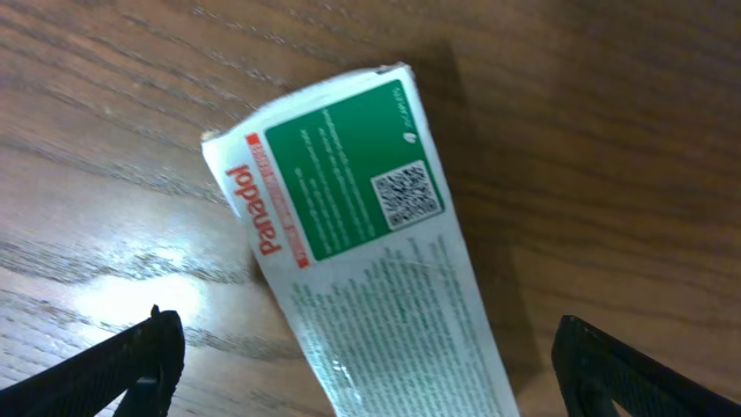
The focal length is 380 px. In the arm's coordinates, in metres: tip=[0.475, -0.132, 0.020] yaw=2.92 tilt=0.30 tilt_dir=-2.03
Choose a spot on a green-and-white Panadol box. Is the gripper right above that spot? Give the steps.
Green-and-white Panadol box: at (325, 166)
Spot straight below the gripper: (365, 335)
Gap right in the picture ≈ -0.010 m
Gap up in the picture ≈ 0.045 m
Picture right, in the arm's axes = (cos(yaw), sin(yaw)) = (cos(2.92), sin(2.92)) = (-0.976, 0.220)
Picture up, in the arm's axes = (-sin(yaw), cos(yaw)) = (-0.220, -0.976)
Move = gap right × picture right + gap up × picture up = -0.010 × (-0.976, 0.220) + 0.045 × (-0.220, -0.976) = (0.000, -0.046) m
New position = tip + move = (0.475, -0.132) + (0.000, -0.046) = (0.475, -0.178) m
Distance to move = √(0.000² + (-0.046)²) = 0.046 m
Lined up (within 0.02 m)? 0.046 ≥ 0.02, so no
